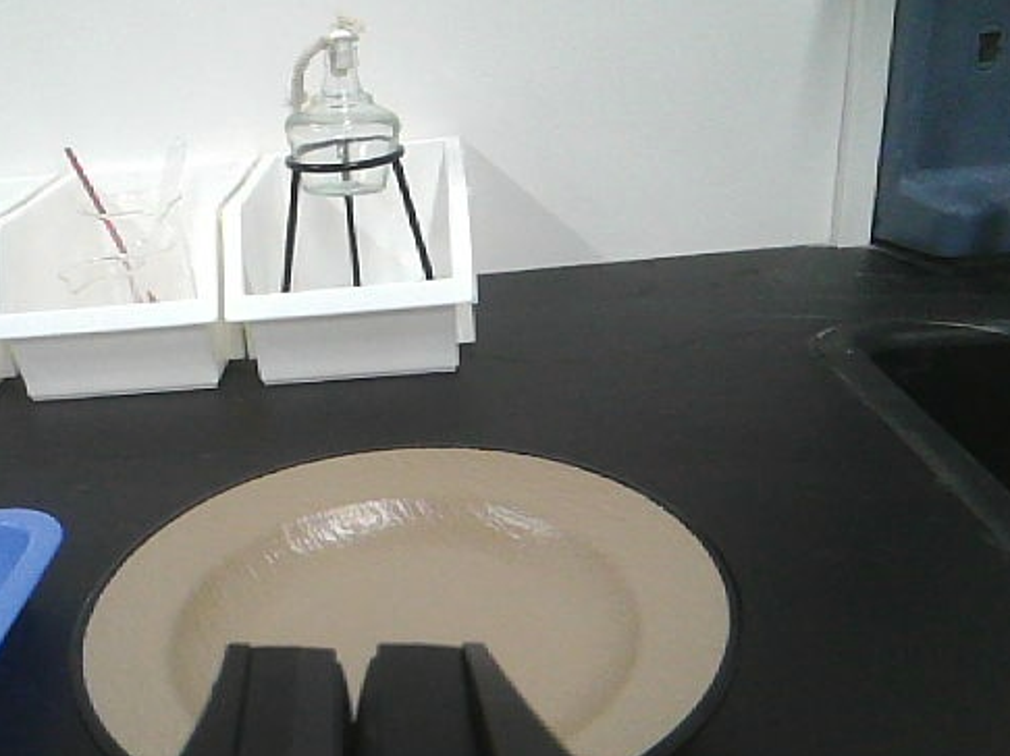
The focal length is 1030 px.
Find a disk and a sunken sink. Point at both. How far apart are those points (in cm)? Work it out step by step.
Disk: at (402, 576), depth: about 41.0 cm
Sunken sink: at (942, 399), depth: about 56.2 cm
Difference in the image plane: about 30.9 cm
Depth difference = 56.2 - 41.0 = 15.2 cm
Total distance = sqrt(difference in the image plane^2 + depth difference^2) = sqrt(30.9^2 + 15.2^2) = 34.4 cm
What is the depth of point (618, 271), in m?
0.801
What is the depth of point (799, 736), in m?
0.347
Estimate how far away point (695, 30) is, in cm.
75.0
